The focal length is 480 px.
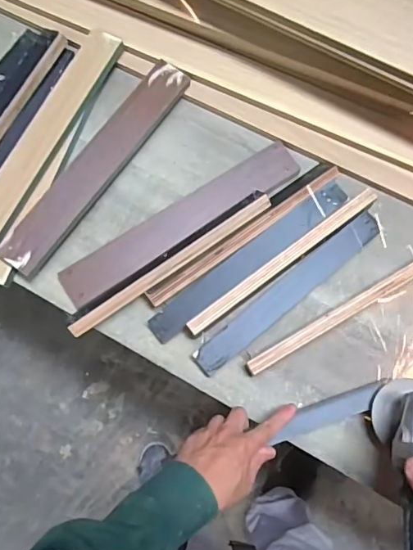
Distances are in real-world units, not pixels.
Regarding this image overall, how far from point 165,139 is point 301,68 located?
0.654ft

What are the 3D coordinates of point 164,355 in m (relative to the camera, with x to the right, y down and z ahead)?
(-0.053, 0.102, 0.601)

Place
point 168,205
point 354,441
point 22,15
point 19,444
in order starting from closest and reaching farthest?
point 354,441 < point 168,205 < point 22,15 < point 19,444

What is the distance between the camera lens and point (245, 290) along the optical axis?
0.582 metres

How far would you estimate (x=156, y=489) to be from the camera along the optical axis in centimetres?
46.2

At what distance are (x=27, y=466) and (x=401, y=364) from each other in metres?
1.044

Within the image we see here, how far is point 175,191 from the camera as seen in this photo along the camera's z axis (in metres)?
0.645

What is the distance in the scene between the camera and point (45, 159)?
62.5cm

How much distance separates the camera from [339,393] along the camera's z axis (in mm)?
582

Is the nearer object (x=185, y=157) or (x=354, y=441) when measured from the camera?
(x=354, y=441)

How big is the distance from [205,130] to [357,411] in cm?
41.3

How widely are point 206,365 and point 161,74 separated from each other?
392 mm

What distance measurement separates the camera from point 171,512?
1.467 feet

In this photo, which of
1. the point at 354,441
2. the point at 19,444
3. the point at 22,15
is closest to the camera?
the point at 354,441

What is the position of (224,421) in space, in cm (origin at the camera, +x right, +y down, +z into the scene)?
(2.0, 16.9, 54.6)

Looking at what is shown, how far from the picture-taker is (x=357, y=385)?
58.0 cm

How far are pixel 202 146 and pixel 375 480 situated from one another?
0.474m

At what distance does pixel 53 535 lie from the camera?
1.363ft

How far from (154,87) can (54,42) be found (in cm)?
14.3

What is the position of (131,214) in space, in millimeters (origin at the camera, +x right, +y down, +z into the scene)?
(-99, -79, 641)

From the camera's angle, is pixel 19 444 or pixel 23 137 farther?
pixel 19 444

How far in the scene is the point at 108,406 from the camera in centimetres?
128.3

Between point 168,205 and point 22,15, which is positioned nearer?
point 168,205
